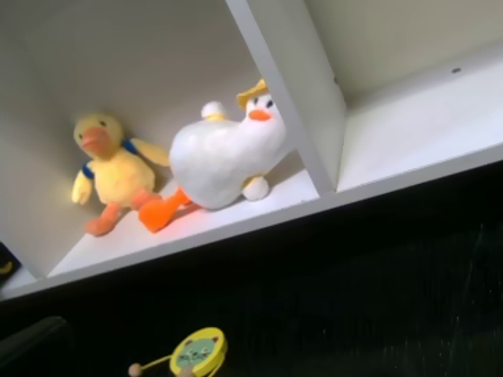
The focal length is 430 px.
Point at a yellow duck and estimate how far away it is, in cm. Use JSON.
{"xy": [116, 172], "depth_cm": 46.7}
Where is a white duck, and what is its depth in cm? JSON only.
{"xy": [226, 151], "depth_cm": 34.6}
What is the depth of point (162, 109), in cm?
49.3
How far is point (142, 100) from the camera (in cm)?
49.1
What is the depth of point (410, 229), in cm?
38.3
